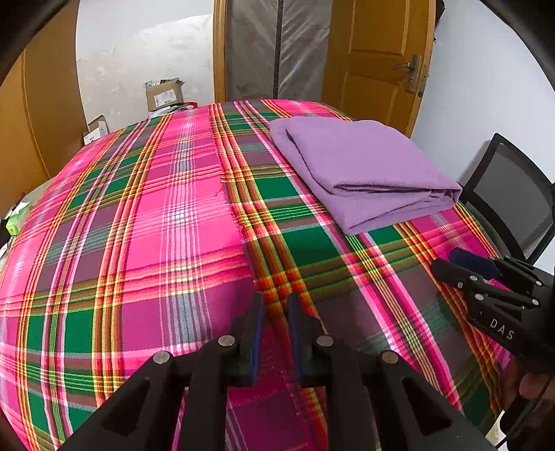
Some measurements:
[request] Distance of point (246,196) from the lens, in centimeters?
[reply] 20.4 centimeters.
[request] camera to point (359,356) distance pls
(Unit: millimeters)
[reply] 70 millimeters.
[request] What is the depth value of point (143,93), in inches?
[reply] 35.1 inches.
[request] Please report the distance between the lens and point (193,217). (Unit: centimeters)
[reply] 18.3 centimeters.
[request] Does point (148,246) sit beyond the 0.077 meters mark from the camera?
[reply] Yes.
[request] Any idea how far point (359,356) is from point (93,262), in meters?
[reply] 0.217 meters.
